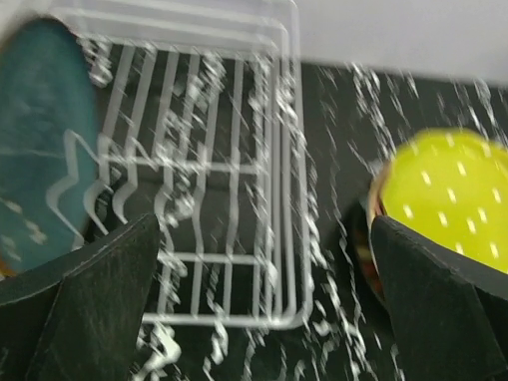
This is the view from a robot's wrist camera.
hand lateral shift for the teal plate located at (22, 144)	left by 194 millimeters
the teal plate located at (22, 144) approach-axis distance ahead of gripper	131 millimeters
